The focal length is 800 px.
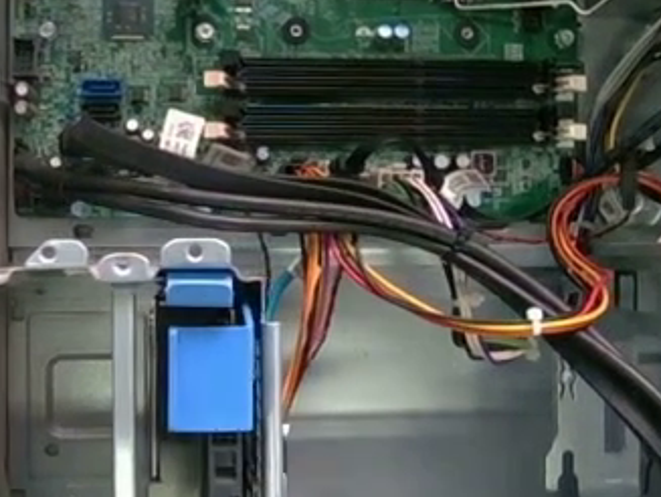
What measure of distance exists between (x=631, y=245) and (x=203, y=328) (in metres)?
0.187

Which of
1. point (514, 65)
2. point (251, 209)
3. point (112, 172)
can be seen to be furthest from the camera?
point (514, 65)

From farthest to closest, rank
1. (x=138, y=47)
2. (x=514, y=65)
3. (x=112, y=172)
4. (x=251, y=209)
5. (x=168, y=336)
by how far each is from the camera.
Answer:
(x=514, y=65), (x=138, y=47), (x=112, y=172), (x=251, y=209), (x=168, y=336)

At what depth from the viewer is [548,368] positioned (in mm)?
327

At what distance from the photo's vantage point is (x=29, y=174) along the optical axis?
297mm

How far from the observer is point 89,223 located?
333 millimetres

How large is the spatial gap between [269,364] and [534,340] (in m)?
0.161

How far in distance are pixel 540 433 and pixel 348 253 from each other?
6.00 inches

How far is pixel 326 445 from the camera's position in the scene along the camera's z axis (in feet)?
1.184

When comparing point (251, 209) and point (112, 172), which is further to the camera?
point (112, 172)

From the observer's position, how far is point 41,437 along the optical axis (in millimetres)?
336

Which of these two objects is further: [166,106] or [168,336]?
[166,106]

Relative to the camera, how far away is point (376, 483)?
1.195 ft

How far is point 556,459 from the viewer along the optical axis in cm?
31.7

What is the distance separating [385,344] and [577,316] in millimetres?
113

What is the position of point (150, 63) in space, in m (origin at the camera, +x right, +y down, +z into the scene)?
(-0.076, -0.078, 0.331)

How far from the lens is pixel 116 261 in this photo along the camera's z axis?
0.634 feet

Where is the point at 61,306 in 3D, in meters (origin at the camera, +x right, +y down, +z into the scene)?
(-0.117, 0.025, 0.339)

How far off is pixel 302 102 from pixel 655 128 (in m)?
0.150

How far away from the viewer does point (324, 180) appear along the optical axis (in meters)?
0.283

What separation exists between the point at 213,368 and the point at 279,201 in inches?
3.45

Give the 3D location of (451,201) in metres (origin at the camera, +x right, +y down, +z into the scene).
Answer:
(0.049, -0.020, 0.338)

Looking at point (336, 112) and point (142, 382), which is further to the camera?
point (336, 112)
